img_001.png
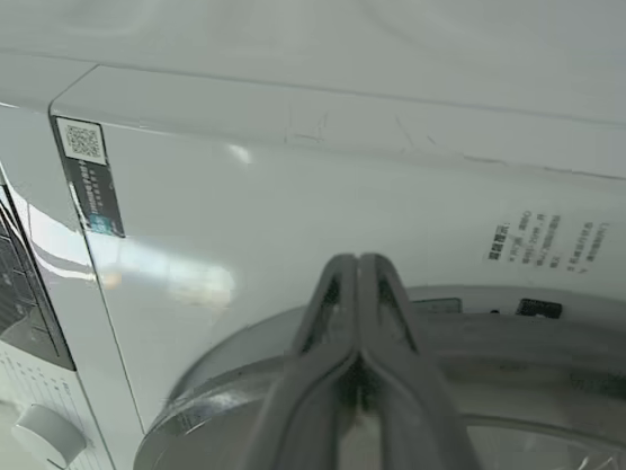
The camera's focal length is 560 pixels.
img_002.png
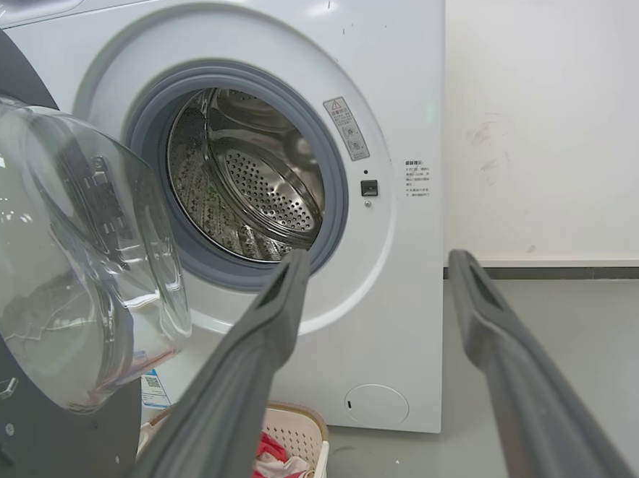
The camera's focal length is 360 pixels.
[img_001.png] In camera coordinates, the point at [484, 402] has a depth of 24.5 cm.
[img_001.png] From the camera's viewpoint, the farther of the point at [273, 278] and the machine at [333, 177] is the point at [273, 278].
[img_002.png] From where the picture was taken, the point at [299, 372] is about 62.9 cm away.
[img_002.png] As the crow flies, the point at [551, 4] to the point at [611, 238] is 65.8 cm.
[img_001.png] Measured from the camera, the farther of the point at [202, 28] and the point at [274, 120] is the point at [202, 28].
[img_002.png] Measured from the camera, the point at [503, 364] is 6.9 cm away.
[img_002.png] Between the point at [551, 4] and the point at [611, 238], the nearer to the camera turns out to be the point at [551, 4].
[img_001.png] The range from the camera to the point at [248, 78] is 29.2 cm.
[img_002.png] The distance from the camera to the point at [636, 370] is 66.6 cm.
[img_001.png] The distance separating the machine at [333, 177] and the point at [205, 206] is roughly 6.7 cm.
